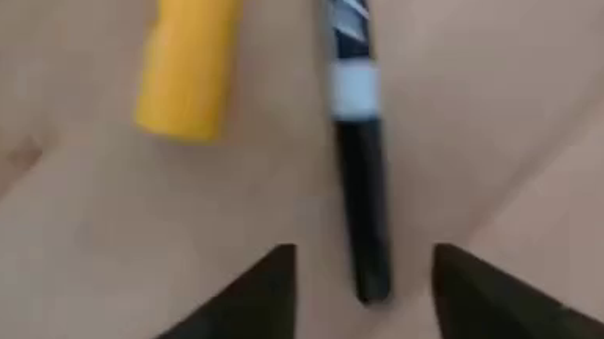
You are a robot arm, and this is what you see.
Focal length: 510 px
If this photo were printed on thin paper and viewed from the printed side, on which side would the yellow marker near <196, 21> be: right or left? left
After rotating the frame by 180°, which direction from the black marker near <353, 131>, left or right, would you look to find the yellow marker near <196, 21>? right
